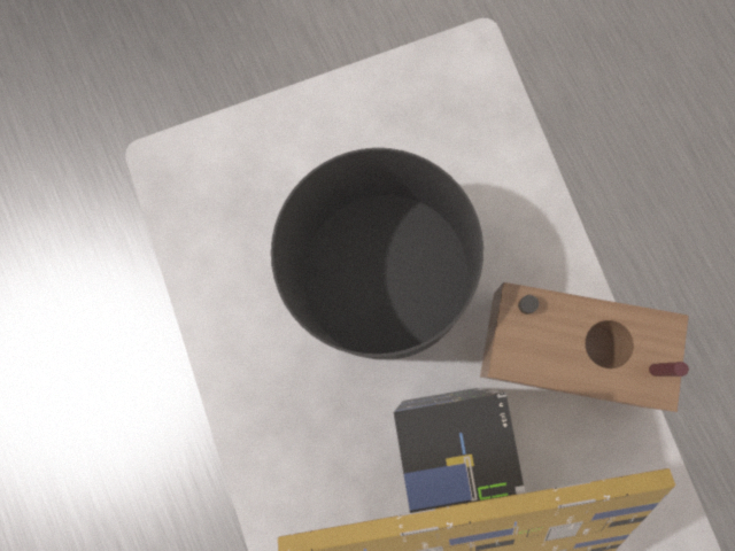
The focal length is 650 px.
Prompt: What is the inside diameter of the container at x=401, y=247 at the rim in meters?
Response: 0.12 m

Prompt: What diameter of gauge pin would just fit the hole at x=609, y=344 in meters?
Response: 0.03 m

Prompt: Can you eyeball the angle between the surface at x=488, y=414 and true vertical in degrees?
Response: 90°

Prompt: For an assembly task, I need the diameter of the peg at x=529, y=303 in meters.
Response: 0.01 m

